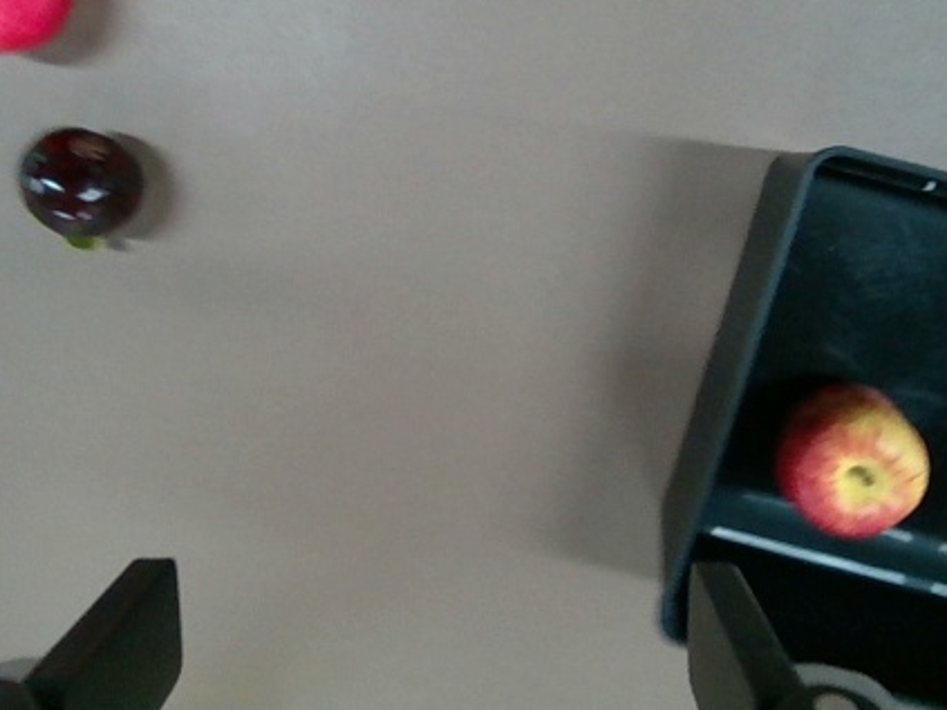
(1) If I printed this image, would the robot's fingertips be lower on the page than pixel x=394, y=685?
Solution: no
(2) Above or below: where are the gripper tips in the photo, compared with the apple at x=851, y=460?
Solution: below
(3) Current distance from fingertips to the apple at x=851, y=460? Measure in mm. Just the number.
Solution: 312
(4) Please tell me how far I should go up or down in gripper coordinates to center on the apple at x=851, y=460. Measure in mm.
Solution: 46 down
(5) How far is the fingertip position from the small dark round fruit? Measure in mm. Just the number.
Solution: 359
